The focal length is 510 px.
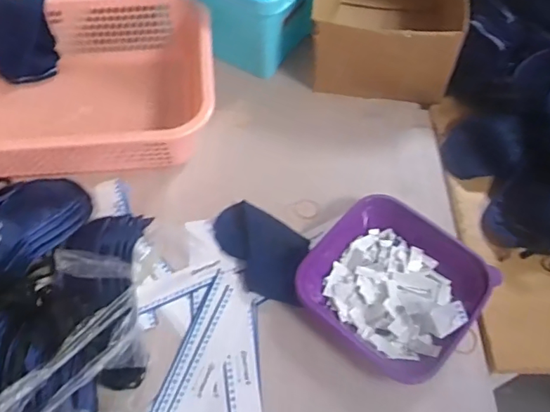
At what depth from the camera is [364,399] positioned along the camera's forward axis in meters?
0.546

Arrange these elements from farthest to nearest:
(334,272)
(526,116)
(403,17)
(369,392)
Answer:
(403,17) > (526,116) > (334,272) > (369,392)

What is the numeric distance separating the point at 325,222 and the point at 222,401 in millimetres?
257

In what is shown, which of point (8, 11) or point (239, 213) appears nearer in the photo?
point (239, 213)

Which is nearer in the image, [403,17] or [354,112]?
[354,112]

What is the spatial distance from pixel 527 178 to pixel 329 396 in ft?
1.255

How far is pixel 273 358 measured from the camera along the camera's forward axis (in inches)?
22.92

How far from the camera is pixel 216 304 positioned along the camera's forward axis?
60.0cm

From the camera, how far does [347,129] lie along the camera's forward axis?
30.05 inches

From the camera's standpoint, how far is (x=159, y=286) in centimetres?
61.3

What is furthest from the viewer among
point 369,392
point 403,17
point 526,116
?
point 403,17

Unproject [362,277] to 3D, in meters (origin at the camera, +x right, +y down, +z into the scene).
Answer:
(0.105, 0.086, 0.616)

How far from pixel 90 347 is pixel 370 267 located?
331mm

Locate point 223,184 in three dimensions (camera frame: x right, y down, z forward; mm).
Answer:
(-72, -29, 699)

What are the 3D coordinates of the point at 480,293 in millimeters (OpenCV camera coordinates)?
(237, 101, 600)

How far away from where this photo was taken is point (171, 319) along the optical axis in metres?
0.593

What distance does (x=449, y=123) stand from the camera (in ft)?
2.584

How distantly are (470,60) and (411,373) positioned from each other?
489 millimetres

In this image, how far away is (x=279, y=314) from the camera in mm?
594

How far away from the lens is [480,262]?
60.4 centimetres

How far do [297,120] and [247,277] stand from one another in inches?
11.15

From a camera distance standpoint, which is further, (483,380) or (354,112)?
(354,112)

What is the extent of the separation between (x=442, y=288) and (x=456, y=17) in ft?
1.229
